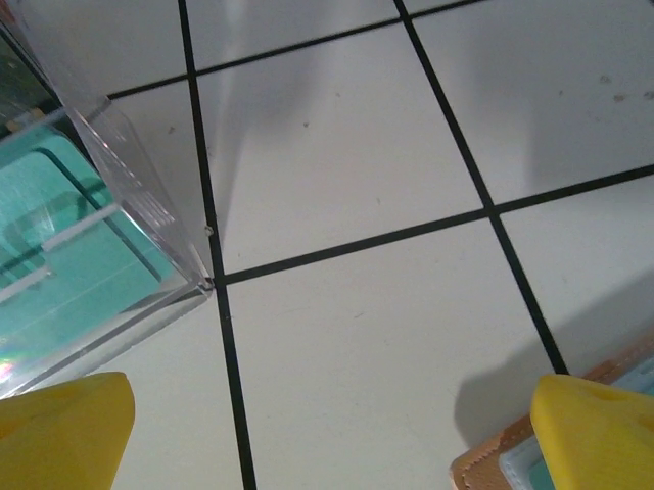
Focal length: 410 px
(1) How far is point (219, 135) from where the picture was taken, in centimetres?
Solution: About 16.8 cm.
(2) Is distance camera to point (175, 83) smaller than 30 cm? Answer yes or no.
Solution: Yes.
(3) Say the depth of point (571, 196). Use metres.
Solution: About 0.142 m.
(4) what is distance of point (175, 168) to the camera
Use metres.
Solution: About 0.164 m.
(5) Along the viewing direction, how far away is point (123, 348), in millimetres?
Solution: About 139 mm.
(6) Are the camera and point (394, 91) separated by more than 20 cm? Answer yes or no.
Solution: No.
